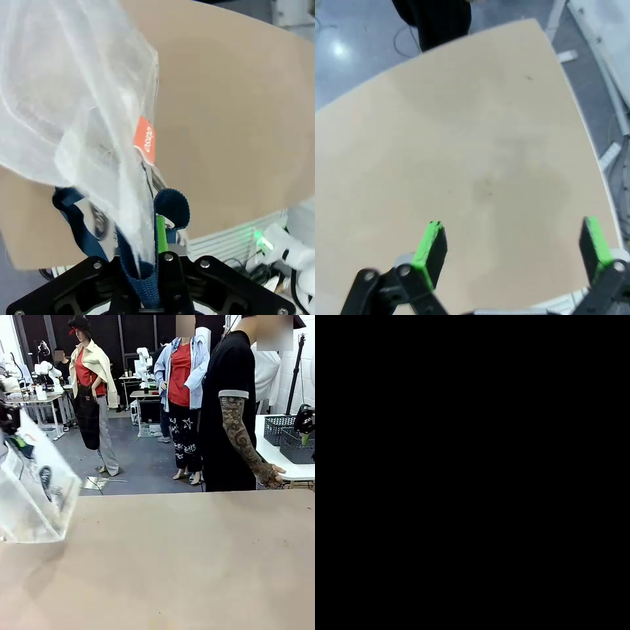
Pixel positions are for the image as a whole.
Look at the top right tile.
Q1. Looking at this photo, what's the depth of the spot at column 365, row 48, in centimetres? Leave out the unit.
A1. 154.3

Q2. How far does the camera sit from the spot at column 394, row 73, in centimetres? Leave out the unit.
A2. 44.3

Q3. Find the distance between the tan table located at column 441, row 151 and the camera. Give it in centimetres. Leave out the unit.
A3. 42.2

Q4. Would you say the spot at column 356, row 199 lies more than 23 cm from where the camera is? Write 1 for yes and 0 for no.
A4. 1

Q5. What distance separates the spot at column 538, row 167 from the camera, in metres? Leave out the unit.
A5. 0.395

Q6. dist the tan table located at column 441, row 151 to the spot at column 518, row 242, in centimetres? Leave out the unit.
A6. 21.2

